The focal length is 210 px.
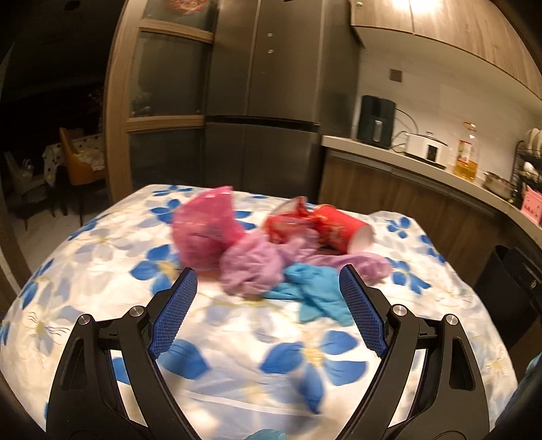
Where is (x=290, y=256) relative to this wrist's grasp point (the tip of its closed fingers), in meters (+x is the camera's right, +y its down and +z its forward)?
(0.025, 0.013, 0.109)

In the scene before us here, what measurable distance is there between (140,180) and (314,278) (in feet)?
3.762

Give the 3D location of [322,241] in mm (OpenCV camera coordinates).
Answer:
(77, 37, 287)

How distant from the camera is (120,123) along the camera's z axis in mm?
762

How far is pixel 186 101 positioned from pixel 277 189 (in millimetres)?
830

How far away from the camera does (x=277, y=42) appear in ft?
2.330

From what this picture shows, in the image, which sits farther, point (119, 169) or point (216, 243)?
point (119, 169)

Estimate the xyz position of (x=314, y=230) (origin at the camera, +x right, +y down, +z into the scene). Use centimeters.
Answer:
(6.0, 2.0, 26.9)

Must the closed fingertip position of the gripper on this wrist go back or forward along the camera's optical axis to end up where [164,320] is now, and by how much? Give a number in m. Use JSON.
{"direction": "back", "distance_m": 0.061}

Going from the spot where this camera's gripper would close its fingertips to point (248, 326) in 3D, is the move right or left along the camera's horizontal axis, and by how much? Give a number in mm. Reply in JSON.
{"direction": "left", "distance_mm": 20}

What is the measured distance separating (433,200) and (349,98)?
0.788m

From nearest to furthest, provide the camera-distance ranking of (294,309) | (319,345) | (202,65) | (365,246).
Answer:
(319,345) → (294,309) → (365,246) → (202,65)

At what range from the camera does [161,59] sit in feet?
2.632

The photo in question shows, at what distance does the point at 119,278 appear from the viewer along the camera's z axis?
0.628 ft

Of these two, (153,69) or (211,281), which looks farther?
(153,69)

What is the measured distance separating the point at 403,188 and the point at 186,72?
1366 millimetres

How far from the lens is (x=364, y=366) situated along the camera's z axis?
0.466 ft

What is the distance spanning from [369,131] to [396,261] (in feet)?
3.086

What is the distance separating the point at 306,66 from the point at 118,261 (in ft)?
2.989

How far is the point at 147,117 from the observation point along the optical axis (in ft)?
2.884

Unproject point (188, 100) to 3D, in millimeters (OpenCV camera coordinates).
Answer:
(-512, -738, 1101)

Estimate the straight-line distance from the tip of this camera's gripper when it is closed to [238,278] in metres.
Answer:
0.093

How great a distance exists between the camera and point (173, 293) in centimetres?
8.4

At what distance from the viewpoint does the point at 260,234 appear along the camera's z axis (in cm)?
23.7

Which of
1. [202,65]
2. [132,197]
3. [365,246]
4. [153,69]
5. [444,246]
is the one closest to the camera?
[365,246]

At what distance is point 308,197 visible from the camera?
96.9 centimetres

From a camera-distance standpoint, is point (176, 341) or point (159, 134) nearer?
point (176, 341)
